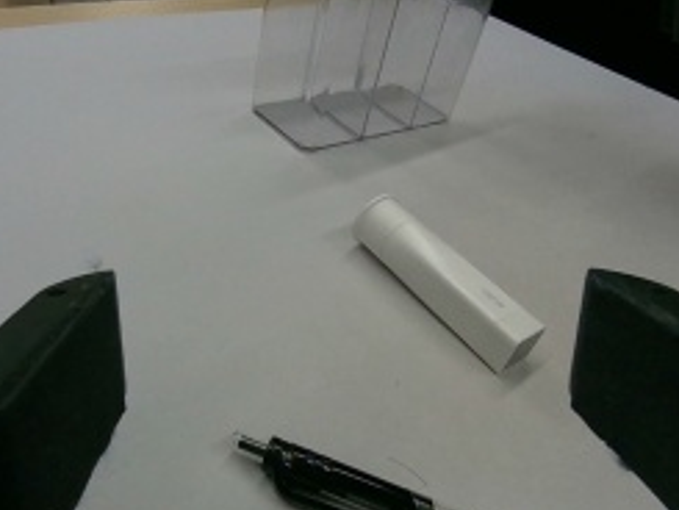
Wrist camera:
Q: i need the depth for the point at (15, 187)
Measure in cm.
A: 26.2 centimetres
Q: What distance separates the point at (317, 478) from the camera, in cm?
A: 17.4 centimetres
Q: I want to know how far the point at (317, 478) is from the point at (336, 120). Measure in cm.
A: 21.8 centimetres
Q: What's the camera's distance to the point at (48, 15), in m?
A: 0.474 metres
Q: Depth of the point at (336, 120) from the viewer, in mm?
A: 341 millimetres
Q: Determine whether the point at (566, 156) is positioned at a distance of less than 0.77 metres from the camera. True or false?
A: True
